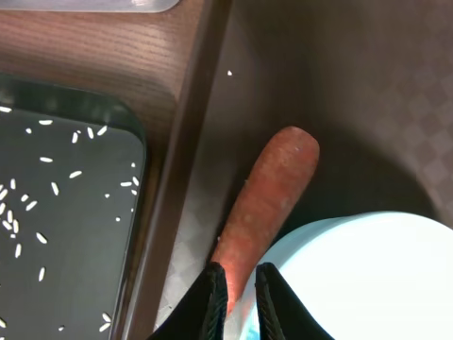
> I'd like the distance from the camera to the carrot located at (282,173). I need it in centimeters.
14.3 centimetres
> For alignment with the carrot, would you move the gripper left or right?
right
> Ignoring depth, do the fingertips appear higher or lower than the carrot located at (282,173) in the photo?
lower
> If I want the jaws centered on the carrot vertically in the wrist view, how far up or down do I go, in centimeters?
up: 0.8 centimetres
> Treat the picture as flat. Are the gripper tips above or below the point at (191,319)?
above
